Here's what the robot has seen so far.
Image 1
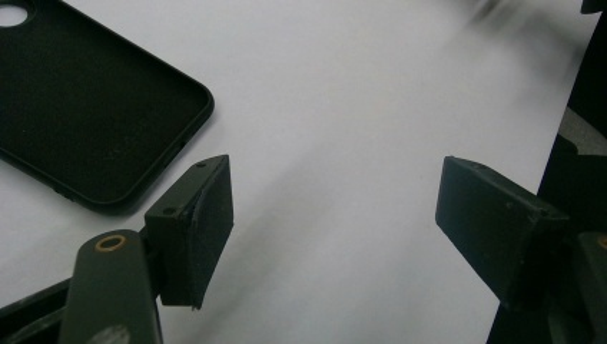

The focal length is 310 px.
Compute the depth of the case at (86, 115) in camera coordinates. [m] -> 0.144 meters
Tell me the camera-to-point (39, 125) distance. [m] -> 0.137 meters
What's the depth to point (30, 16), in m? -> 0.160 meters
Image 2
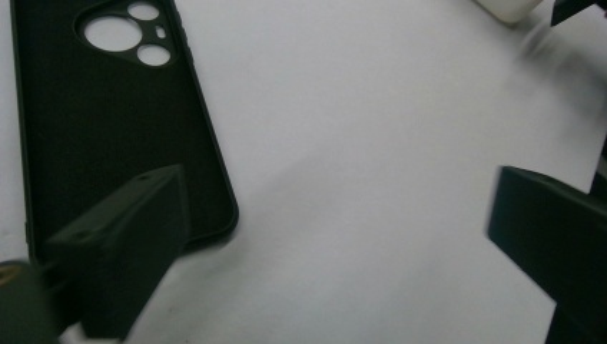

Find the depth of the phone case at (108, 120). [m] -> 0.152 meters
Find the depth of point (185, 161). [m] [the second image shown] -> 0.155 meters
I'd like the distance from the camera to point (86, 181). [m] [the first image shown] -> 0.131 meters
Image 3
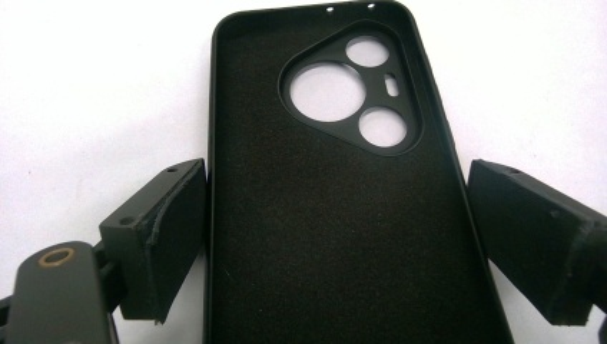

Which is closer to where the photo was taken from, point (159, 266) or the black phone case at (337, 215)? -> point (159, 266)
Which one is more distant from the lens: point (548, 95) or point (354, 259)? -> point (548, 95)
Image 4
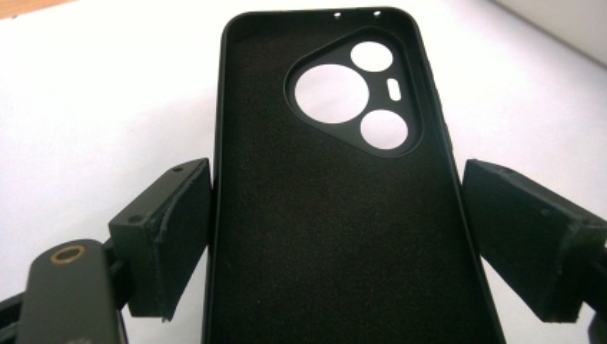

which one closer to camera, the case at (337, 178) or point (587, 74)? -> the case at (337, 178)
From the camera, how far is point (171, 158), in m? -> 0.185 meters
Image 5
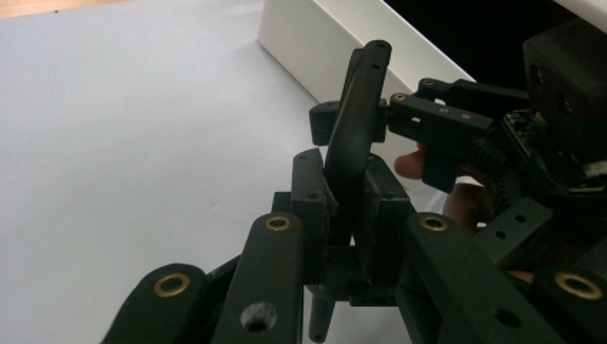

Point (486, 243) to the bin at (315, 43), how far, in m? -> 0.269 meters
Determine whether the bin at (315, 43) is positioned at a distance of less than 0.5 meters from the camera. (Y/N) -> Y
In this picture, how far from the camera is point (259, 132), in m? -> 0.310 meters
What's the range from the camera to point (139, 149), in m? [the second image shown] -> 0.150 meters
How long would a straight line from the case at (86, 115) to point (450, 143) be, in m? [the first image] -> 0.207 meters
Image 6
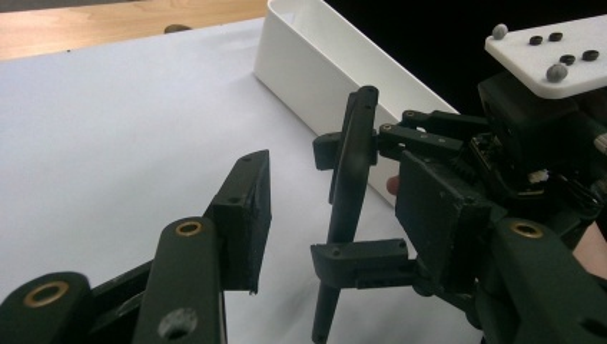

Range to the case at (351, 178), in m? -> 0.127 meters
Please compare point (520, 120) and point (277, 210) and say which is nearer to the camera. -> point (520, 120)
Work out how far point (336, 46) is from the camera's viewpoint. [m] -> 0.405 meters
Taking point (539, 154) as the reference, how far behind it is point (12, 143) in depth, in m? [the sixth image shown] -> 0.125 meters
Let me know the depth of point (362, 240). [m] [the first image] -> 0.155 meters
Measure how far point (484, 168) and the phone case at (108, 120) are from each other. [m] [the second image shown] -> 0.237 meters
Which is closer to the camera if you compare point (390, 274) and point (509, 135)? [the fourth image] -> point (390, 274)
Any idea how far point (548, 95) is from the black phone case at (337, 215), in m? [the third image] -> 0.088 meters
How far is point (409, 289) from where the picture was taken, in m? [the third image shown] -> 0.080 meters
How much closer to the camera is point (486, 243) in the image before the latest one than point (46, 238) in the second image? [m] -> 0.026 meters
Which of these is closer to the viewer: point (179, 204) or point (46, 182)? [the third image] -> point (179, 204)
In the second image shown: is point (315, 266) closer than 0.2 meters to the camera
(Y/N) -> Y
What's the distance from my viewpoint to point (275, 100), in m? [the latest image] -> 0.395 meters
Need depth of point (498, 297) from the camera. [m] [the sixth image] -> 0.064 meters
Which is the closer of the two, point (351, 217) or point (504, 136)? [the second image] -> point (351, 217)
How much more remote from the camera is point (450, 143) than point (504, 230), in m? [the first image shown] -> 0.129 meters
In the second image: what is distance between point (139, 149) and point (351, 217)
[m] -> 0.113 meters
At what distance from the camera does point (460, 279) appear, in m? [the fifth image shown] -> 0.054 meters
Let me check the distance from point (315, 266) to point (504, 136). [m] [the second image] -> 0.193 meters
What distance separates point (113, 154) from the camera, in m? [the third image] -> 0.101 meters
